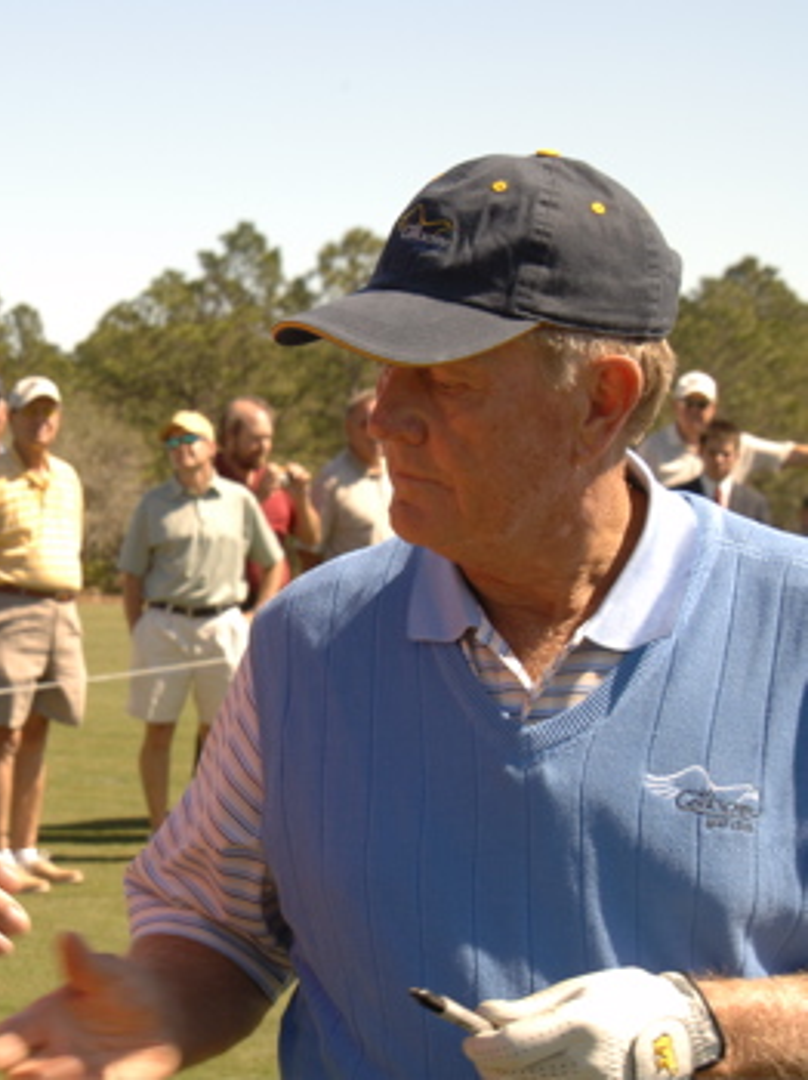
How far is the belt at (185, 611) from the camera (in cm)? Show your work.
Edges: (148, 606), (233, 609)
True span ≈ 31.8 cm
Span in pixels = sqrt((233 - 148)^2 + (609 - 606)^2) = 85 px
Focal length ≈ 3500 px
Distance = focal length * true span / span in pixels = 3500 * 31.8 / 85 = 1309.4 cm
